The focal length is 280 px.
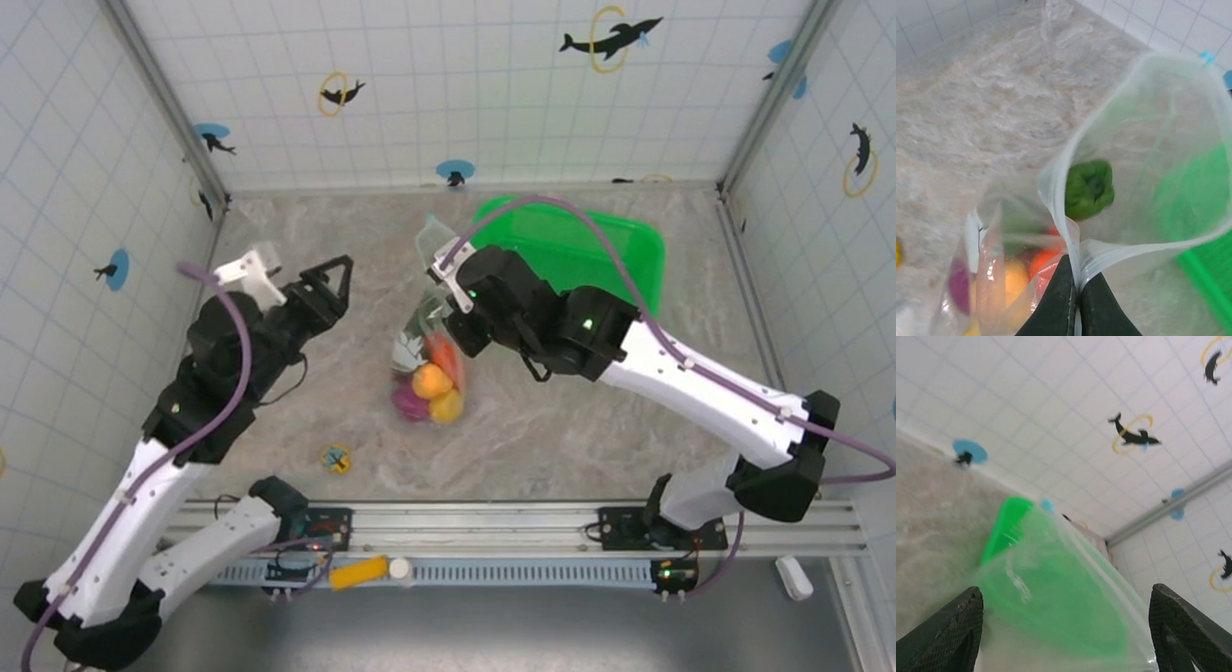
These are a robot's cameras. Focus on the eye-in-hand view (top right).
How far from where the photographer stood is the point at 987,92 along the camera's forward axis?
21.16 inches

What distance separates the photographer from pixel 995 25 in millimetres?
636

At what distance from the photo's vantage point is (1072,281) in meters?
0.07

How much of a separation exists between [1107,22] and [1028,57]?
0.780 feet

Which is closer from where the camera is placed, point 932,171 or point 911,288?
point 911,288

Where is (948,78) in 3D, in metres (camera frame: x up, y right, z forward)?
(0.180, -0.231, 0.550)

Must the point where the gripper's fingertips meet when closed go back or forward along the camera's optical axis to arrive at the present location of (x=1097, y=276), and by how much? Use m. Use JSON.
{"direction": "back", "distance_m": 0.021}

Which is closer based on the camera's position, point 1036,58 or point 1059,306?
point 1059,306

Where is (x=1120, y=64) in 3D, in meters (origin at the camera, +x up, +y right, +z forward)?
(0.229, 0.124, 0.598)

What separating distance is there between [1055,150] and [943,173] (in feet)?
0.62

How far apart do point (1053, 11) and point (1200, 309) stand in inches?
27.26

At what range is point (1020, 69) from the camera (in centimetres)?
57.2

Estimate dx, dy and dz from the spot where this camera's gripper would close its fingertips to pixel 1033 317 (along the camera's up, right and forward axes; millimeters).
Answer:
(3, -11, -37)

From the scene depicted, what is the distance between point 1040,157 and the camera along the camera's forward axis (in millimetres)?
474

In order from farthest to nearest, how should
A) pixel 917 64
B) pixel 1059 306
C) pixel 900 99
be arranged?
pixel 917 64, pixel 900 99, pixel 1059 306

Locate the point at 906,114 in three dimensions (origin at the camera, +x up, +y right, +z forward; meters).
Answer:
(0.097, -0.287, 0.502)

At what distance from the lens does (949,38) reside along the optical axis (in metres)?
0.60

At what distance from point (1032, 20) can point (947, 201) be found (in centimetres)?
47.4

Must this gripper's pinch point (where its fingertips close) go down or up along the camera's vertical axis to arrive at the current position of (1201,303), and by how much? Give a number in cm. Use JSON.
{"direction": "down", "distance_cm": 15.6}

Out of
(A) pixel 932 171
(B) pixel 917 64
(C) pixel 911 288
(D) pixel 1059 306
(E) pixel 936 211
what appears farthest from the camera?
(B) pixel 917 64

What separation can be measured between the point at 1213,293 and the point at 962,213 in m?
0.35

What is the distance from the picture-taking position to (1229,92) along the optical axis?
22.89 inches

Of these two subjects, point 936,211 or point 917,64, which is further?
point 917,64

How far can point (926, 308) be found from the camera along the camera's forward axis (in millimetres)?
357

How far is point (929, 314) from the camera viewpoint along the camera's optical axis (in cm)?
35.4

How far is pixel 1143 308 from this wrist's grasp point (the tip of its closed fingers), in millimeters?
334

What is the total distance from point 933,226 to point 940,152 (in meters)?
0.13
